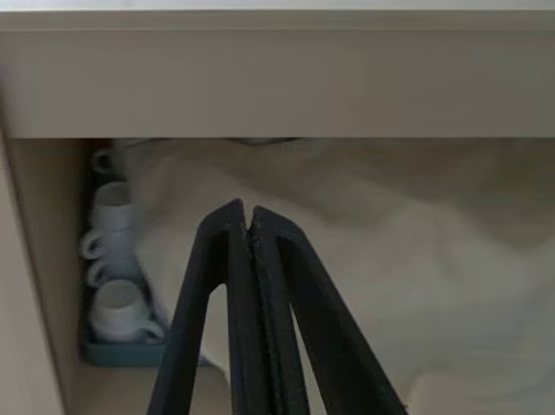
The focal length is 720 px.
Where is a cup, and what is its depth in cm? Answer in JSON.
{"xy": [123, 324], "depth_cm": 84.5}
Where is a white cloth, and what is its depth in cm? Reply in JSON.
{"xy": [546, 263], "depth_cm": 75.6}
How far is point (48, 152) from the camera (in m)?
0.698
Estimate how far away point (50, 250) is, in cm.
69.3
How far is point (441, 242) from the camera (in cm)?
75.8
